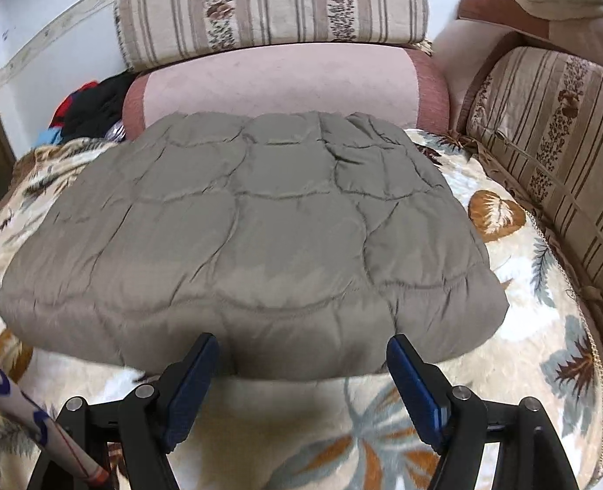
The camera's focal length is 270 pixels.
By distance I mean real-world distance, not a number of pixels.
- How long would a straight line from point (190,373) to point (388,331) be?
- ~4.6 inches
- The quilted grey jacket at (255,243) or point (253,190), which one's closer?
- the quilted grey jacket at (255,243)
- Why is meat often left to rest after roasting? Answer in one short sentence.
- Resting helps the meat keep its juices when it is cut.
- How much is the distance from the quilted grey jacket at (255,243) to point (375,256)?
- ~3.2 inches
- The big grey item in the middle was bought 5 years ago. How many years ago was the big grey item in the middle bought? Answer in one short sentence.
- It was bought 5 years ago.
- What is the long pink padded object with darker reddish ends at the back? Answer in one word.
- Cushion
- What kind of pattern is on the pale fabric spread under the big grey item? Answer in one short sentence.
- The pale fabric has a pattern of large leaves.
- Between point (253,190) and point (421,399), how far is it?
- ~7.3 inches
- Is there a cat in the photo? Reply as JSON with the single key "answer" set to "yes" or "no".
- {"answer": "no"}
